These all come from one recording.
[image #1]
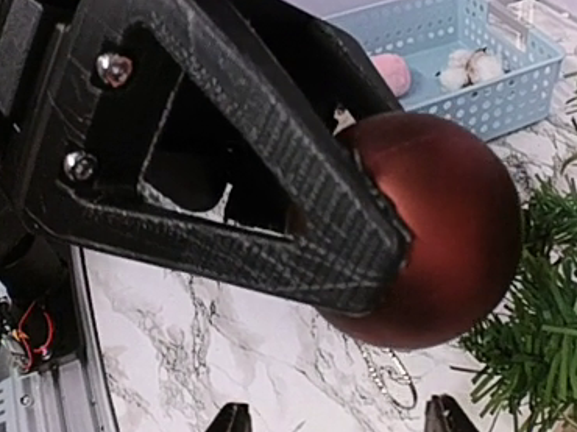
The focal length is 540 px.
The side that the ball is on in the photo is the right.
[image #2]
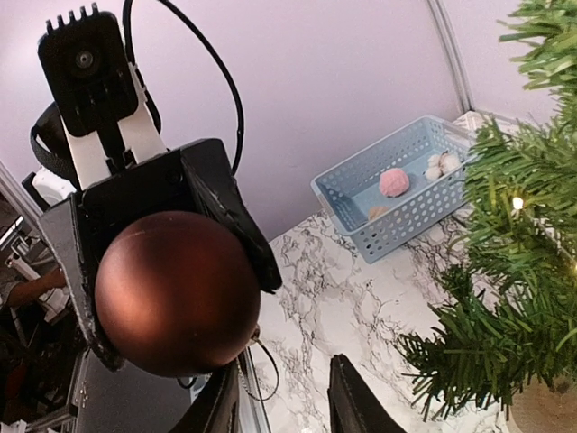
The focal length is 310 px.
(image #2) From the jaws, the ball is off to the left as seen in the photo.
